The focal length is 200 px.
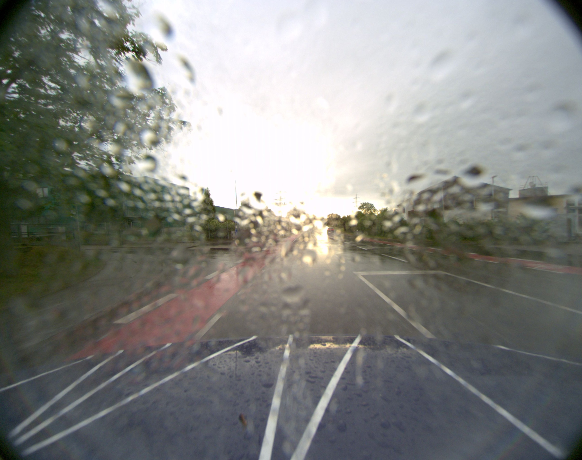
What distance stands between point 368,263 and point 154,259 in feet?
36.5

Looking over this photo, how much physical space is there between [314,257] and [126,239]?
23137 millimetres

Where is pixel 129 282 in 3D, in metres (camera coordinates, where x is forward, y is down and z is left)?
(6.22, 1.53, 4.95)

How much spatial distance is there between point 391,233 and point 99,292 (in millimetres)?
28796

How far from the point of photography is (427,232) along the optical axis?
73.6ft

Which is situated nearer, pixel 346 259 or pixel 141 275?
pixel 141 275

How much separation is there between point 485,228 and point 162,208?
35.4m

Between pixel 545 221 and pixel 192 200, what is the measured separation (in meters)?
45.2

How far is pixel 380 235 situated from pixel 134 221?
126ft

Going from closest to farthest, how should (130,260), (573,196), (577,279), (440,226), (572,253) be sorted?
(577,279) → (130,260) → (572,253) → (440,226) → (573,196)

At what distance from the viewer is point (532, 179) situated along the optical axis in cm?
4540

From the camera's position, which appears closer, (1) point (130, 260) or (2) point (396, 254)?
(1) point (130, 260)

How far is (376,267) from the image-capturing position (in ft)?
27.9

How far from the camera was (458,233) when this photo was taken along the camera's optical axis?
2060cm

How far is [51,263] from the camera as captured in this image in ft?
25.5

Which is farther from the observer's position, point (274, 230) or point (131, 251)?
point (274, 230)

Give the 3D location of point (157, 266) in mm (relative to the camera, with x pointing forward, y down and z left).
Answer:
(8817, 1463, 5826)

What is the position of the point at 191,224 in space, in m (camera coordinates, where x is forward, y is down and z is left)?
(35.82, -1.29, 17.63)

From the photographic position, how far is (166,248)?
1601 centimetres

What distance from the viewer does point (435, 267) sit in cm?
2175

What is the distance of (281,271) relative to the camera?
324 inches

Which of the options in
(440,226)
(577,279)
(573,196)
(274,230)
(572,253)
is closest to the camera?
(577,279)

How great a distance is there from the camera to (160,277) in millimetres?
6959
